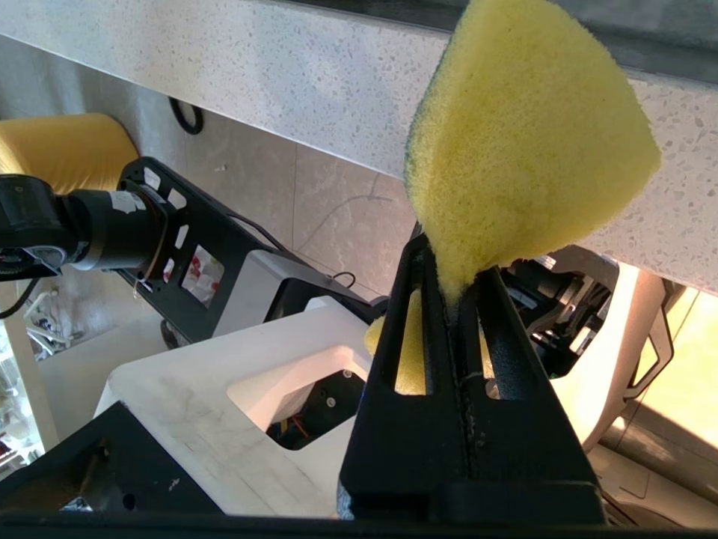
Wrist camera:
**Question:** Find out if the spot at (170, 426) is farther than 8 in from the camera
Write 1 for yes and 0 for no.
**Answer:** 1

**Question:** Where along the depth axis is the spot at (203, 475), counting from the camera? Answer in inches.
**Answer:** approximately 9.3 in

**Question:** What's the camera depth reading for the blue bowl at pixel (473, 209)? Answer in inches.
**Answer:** I don't see a blue bowl.

**Question:** Point to the sponge, then give the depth in inches.
**Answer:** (523, 142), 3.9 in

